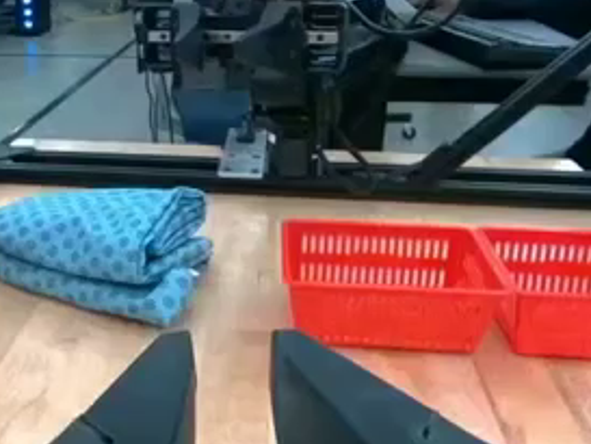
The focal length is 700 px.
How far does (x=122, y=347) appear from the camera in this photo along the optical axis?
0.495 metres

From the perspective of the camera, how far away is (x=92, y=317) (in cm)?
52.8

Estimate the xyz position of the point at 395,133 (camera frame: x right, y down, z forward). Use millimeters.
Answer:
(158, -147, 1212)

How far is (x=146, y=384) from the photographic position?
0.081 metres

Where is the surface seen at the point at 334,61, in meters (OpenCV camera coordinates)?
(0.030, -0.134, 0.603)

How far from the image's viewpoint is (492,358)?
52.1cm

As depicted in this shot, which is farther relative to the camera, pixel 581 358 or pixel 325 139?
pixel 325 139

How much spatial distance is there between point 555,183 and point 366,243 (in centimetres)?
33.6

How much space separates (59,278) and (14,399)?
134mm

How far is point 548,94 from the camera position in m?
0.763

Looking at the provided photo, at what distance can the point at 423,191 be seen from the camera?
2.619 ft

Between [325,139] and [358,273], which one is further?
[325,139]

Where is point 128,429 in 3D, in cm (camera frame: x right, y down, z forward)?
(-1.7, 2.1, 6.9)

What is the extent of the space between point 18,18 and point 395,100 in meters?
4.949

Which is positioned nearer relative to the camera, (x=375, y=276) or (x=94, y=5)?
(x=375, y=276)

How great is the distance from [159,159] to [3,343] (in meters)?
0.390

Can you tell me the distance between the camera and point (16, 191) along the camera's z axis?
0.753 metres

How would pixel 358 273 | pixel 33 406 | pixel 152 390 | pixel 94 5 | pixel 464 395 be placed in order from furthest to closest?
1. pixel 94 5
2. pixel 358 273
3. pixel 464 395
4. pixel 33 406
5. pixel 152 390

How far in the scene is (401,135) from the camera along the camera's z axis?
121.4 cm

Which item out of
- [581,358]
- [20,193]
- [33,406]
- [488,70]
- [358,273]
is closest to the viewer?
[33,406]

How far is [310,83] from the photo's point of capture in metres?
0.743

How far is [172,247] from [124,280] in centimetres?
5.0

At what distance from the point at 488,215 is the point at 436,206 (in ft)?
0.171
